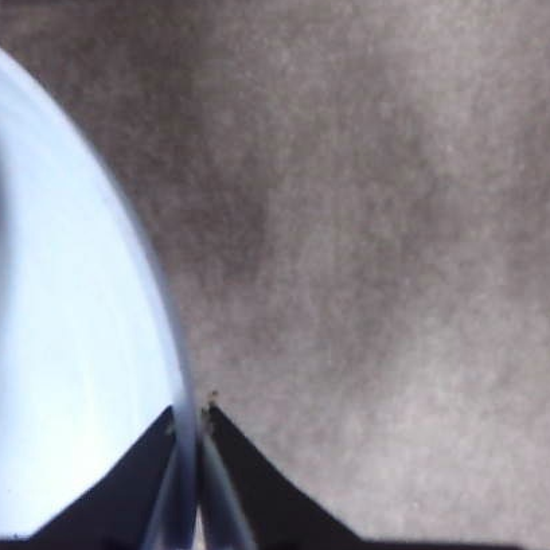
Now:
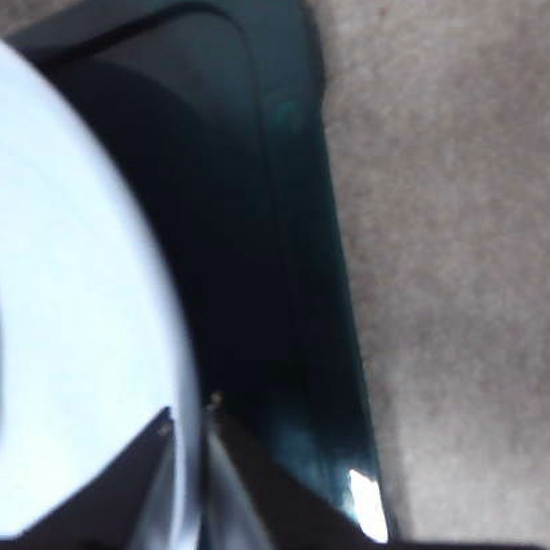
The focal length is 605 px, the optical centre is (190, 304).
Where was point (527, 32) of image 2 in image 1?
out of view
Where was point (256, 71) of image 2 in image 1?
out of view
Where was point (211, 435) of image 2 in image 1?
on the gripper
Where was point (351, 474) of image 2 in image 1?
out of view
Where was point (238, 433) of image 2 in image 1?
on the gripper
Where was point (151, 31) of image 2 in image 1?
out of view
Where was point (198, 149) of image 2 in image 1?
out of view
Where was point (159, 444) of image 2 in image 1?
on the gripper
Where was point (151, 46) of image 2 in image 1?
out of view
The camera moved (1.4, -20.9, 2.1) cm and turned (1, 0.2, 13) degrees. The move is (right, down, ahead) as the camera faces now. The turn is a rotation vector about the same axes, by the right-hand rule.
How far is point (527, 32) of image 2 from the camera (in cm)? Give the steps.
Same point in image 1: out of view, so can't triangulate
Depth by eye: about 11.0 cm
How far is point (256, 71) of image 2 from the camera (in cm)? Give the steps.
Same point in image 1: out of view, so can't triangulate
Depth by eye: about 12.7 cm
